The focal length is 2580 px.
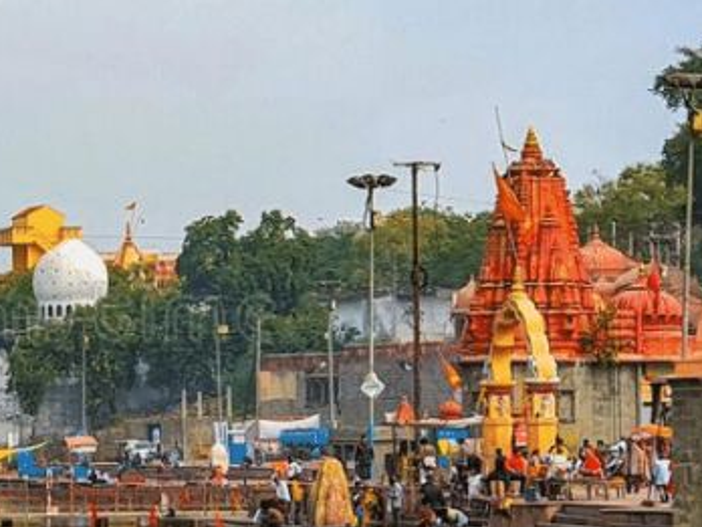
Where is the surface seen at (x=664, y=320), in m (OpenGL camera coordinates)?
(7.47, -1.34, -61.44)

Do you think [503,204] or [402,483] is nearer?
[402,483]

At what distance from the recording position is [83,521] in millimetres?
70034

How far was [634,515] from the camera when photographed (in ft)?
124

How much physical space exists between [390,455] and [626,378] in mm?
6681

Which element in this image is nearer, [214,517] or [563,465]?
[563,465]

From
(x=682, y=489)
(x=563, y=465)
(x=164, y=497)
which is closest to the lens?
(x=682, y=489)

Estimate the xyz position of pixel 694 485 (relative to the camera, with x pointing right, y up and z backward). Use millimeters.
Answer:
(4744, -3060, -35558)

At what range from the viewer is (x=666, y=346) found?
6124 cm

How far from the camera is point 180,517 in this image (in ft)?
207

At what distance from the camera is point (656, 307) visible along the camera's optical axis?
61478 millimetres

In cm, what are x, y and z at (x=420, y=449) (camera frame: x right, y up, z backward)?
(141, -376, -5230)

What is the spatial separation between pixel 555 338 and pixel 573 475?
1571cm

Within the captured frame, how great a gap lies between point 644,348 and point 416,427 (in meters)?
11.5

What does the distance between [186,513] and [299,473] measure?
4830 mm

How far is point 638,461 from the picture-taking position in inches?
1756

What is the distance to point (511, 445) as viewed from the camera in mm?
51038

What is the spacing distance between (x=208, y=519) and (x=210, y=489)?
32.8 feet

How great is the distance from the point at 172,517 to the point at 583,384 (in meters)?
9.85

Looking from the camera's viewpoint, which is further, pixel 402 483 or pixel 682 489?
pixel 402 483

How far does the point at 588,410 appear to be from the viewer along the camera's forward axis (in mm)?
59050

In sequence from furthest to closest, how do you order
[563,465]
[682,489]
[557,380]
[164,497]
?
[164,497]
[557,380]
[563,465]
[682,489]

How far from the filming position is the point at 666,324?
61562 mm
